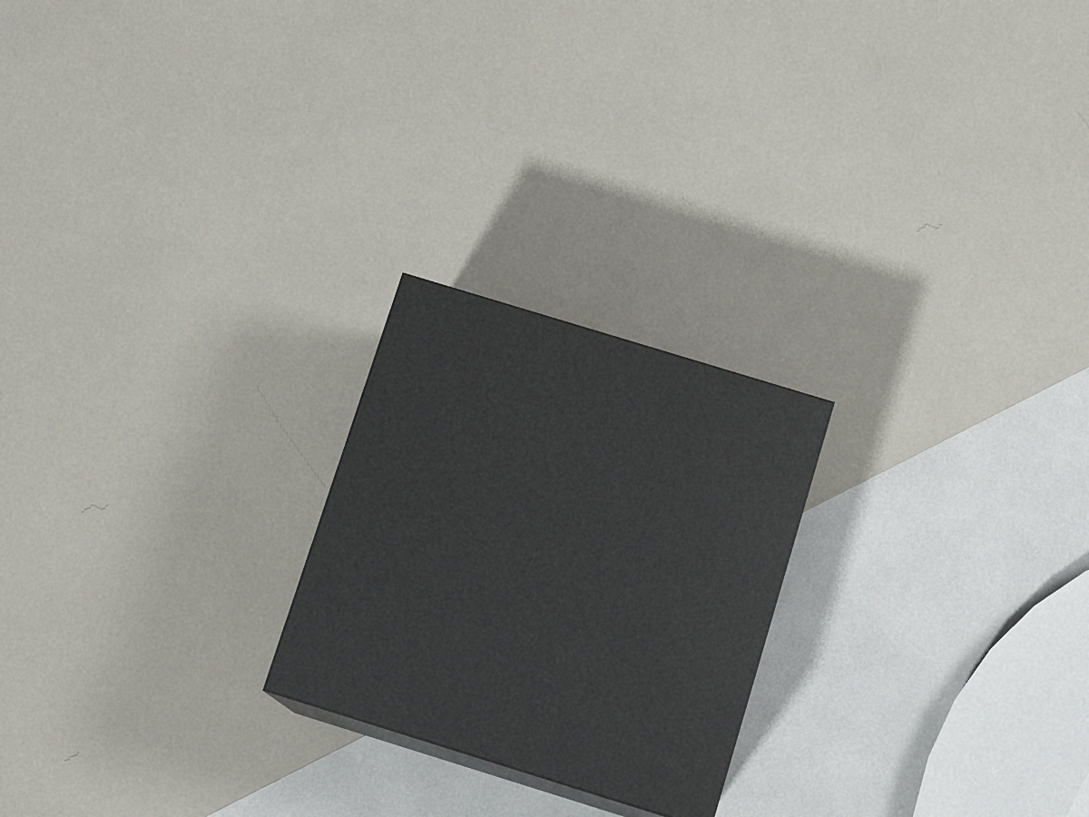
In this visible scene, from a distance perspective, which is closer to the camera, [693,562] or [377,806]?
[693,562]

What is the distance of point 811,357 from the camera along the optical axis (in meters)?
0.769

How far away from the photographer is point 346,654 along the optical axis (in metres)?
0.661

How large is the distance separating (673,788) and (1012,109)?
0.928 ft

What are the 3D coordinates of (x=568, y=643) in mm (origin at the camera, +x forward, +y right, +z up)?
(662, 7, -69)

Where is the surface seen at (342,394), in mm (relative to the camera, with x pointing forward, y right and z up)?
(767, -69, 5)

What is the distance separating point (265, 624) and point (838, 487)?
0.198 metres

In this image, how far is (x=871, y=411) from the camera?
2.510 feet

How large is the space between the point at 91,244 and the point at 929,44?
0.987 ft

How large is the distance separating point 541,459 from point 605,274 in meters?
0.121

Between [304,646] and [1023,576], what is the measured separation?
0.248m

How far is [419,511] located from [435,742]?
0.224 ft

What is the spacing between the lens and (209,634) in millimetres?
750

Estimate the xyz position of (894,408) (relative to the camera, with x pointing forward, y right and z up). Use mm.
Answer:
(765, 119, 0)

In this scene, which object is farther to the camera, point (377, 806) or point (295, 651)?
point (377, 806)

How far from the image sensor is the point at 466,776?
73.9 centimetres

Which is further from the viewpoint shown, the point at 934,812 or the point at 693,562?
the point at 934,812

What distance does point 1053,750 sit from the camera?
73.2 cm

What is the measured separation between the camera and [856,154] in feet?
2.573

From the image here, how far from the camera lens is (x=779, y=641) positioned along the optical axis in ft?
2.455

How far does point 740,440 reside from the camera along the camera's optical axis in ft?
2.213
